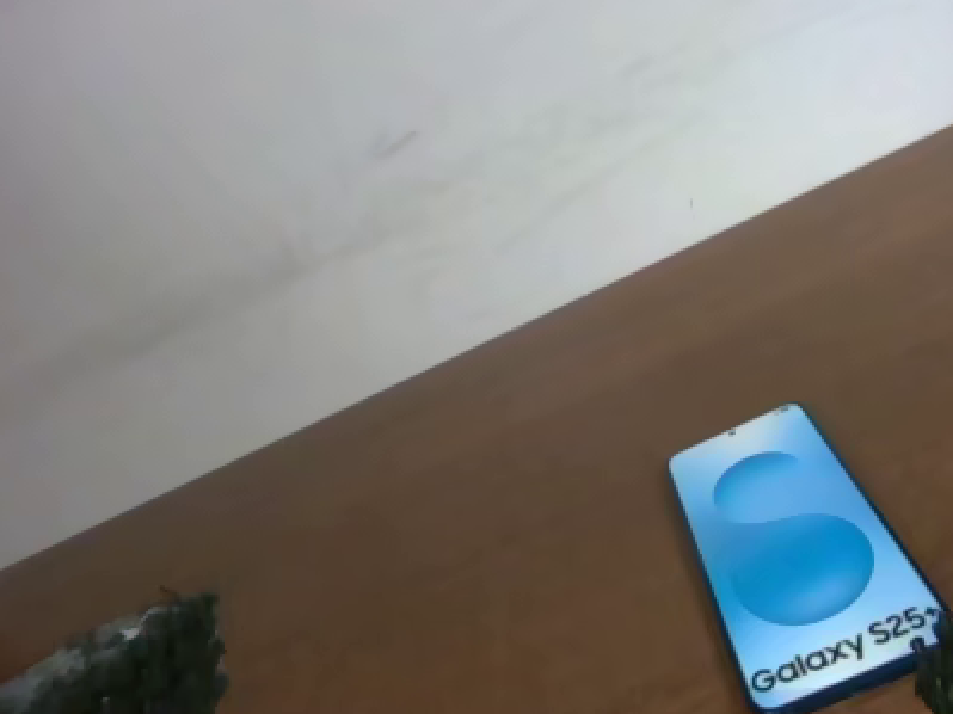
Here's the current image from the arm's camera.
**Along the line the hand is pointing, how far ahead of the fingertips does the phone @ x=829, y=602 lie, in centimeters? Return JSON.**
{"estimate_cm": 15.4}

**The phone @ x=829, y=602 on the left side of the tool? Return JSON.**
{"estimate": false}

